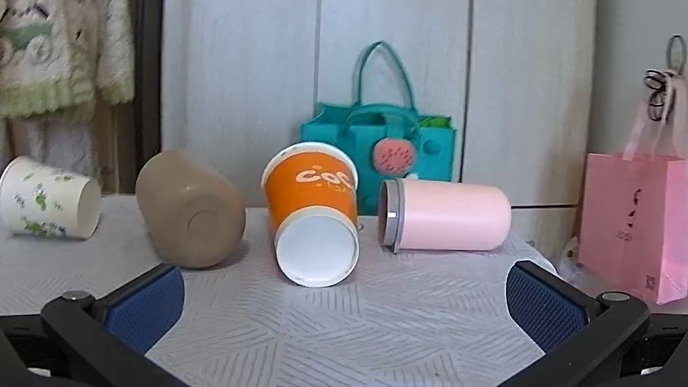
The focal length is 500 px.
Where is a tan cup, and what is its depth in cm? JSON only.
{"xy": [193, 212], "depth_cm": 34.7}
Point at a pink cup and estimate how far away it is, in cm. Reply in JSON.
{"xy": [421, 214], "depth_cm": 41.2}
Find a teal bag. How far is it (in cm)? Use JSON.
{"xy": [354, 129], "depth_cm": 92.1}
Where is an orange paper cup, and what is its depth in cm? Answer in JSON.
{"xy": [308, 184], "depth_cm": 38.2}
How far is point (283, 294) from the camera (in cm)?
33.5
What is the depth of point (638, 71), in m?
0.978
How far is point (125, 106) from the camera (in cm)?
123.1
